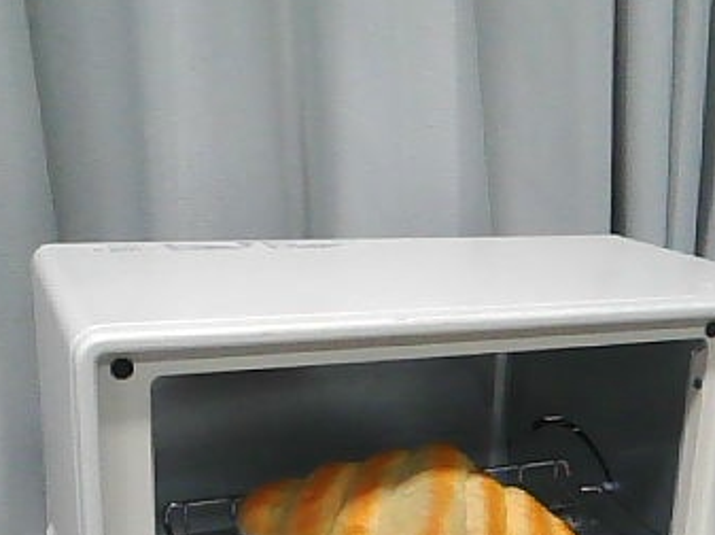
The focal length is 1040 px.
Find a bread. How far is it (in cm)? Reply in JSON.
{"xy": [408, 514], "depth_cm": 44.9}
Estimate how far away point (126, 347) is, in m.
0.37
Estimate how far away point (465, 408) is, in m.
0.69
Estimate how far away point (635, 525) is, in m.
0.56
